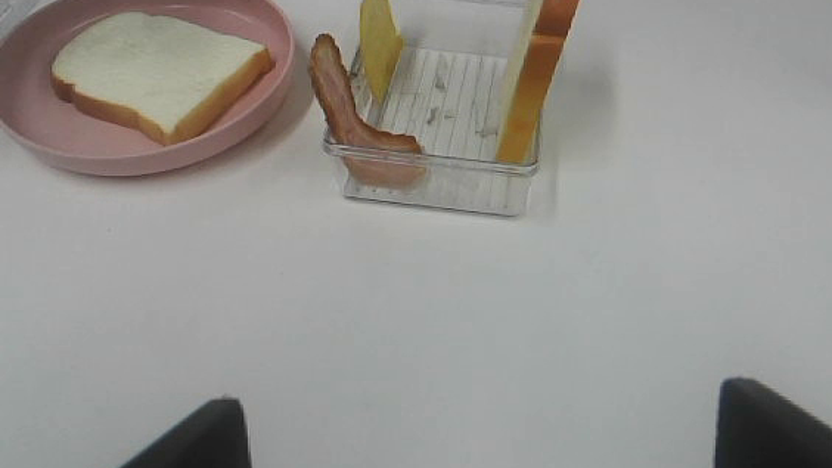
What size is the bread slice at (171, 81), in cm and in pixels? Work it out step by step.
True span ≈ 13.1 cm
Edges: (62, 48), (235, 101)
Span in pixels = √((235 − 62)² + (101 − 48)²) = 181 px
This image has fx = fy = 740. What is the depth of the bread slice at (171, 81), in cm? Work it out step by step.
Distance from the camera = focal length × true span ÷ span in pixels = 740 × 13.1 ÷ 181 = 53.6 cm
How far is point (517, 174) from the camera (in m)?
0.439
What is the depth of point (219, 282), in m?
0.433
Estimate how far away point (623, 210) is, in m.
0.483
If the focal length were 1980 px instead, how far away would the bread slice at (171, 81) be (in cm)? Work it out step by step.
Distance from the camera = focal length × true span ÷ span in pixels = 1980 × 13.1 ÷ 181 = 143.3 cm
